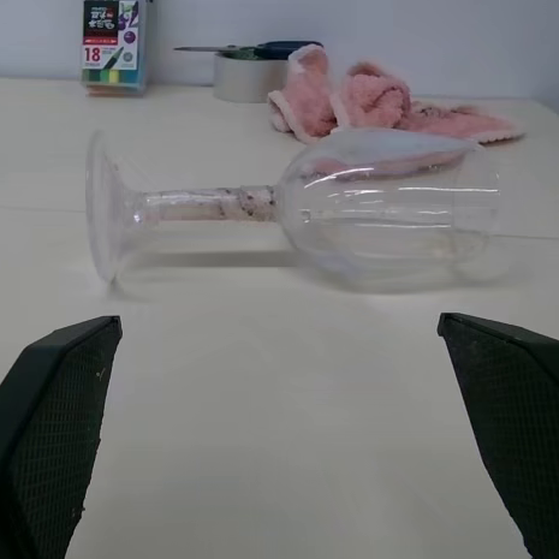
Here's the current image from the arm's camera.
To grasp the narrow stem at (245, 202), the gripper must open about 0.6 in.
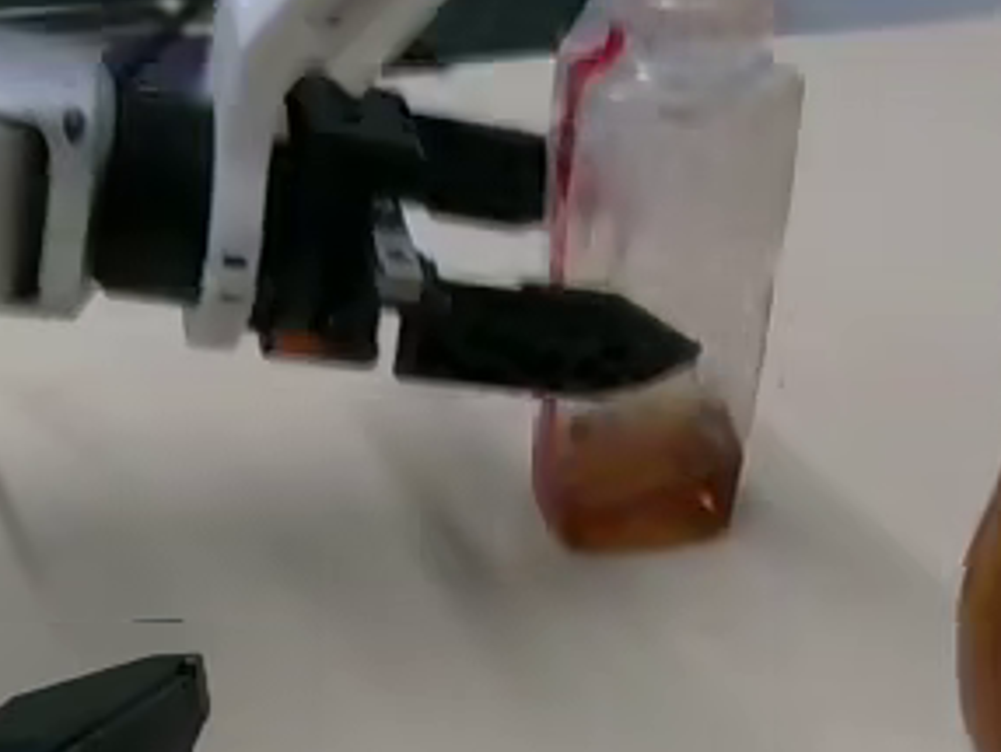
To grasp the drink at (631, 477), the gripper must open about 2.2 in.
